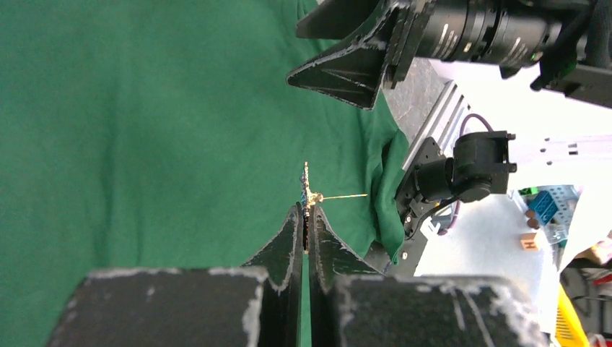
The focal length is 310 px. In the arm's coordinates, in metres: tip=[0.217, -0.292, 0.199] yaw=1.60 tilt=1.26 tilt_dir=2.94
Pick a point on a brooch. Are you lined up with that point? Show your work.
Brooch: pixel (306, 190)
Where the gripper would land if it went straight down: (194, 243)
Gap right in the picture ≈ -0.007 m (as if seen from straight overhead; perspective puts the point's pixel right of the landing spot)
Gap up in the picture ≈ 0.008 m
Picture right, in the arm's axes = (cos(yaw), sin(yaw)) = (cos(1.60), sin(1.60)) = (-0.029, 1.000)
Picture up, in the arm's axes = (-sin(yaw), cos(yaw)) = (-1.000, -0.029)
Move = gap right · picture right + gap up · picture up = -0.007 · (-0.029, 1.000) + 0.008 · (-1.000, -0.029) = (-0.008, -0.007) m
New position = tip + move = (0.217, -0.292) + (-0.008, -0.007) = (0.209, -0.299) m
Length of the move = √((-0.008)² + (-0.007)²) = 0.011 m
Lined up (within 0.02 m)? 0.011 < 0.02, so yes
